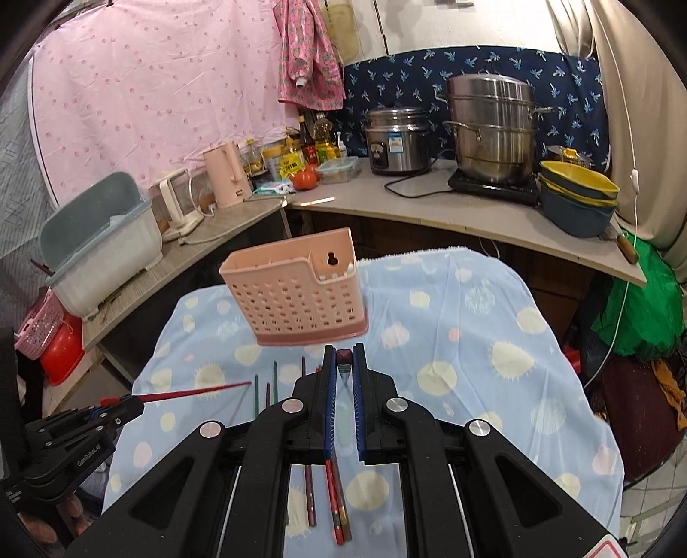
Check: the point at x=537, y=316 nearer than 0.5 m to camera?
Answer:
Yep.
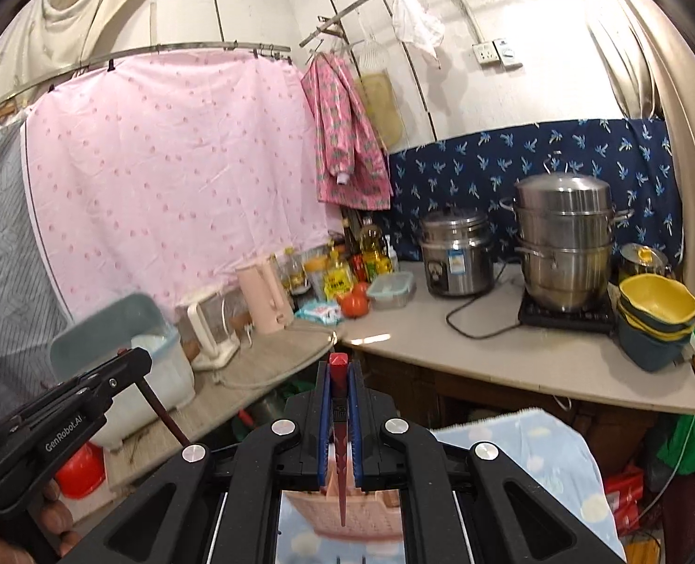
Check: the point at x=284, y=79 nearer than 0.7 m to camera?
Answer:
Nope.
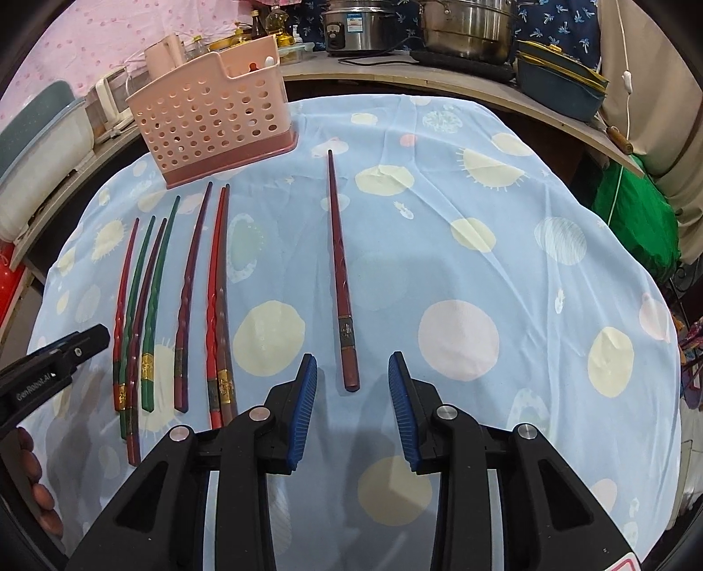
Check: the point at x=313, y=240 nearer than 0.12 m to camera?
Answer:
Nope.
